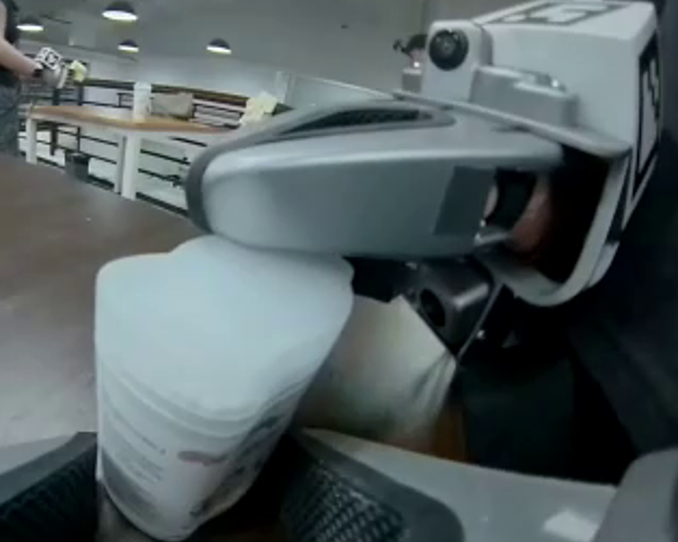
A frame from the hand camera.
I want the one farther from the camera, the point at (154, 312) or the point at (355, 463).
The point at (355, 463)
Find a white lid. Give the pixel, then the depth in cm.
(225, 314), 6.3 centimetres
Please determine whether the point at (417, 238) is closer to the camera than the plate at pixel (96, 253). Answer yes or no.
I don't see any plate in this image.
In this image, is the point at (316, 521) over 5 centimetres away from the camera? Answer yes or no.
Yes
